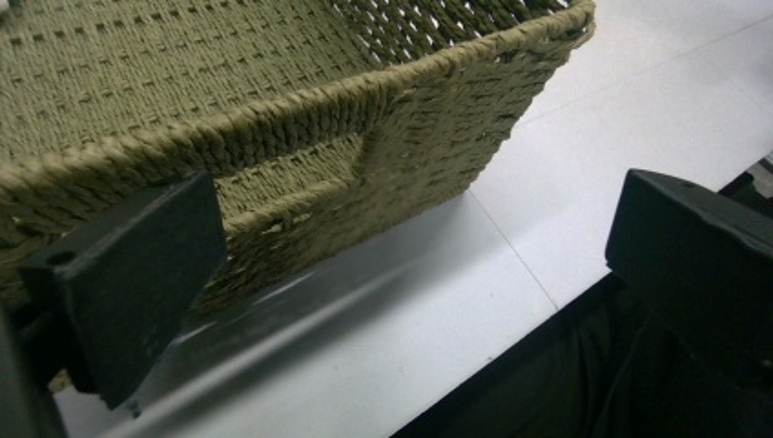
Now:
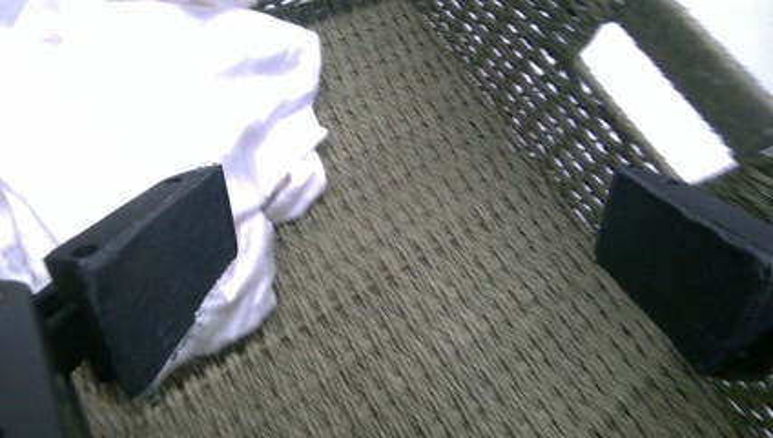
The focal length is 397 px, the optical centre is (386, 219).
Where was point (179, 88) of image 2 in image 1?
out of view
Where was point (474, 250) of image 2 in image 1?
[227, 15]
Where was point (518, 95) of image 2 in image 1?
out of view
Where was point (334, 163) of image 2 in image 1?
out of view
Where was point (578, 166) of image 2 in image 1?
out of view
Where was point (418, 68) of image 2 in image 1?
out of view
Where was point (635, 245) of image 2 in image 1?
on the gripper
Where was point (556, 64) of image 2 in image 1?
out of view
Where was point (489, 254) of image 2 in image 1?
[241, 20]
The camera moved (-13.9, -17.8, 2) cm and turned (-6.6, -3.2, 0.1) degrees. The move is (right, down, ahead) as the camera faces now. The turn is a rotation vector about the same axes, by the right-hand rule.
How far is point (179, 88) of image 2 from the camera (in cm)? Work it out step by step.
In image 1: out of view, so can't triangulate
Estimated depth: about 17.3 cm
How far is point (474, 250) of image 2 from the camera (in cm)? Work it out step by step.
In image 1: (227, 15)
Lens distortion: small
Corrected for the turn = (227, 15) rotated by (6.6, 3.2, -0.1) degrees = (242, -41)
Parallax in y = -41 - 250 = -291 px
Pixels from centre = -41 - 219 = -260 px
Depth = (focal length * move down - pixels from centre * move ahead) / parallax = (397 * (-17.8) - (-260) * 2) / (-291) = (-7066.6 - (-520)) / (-291) = -6546.6 / (-291) = 22.5 cm
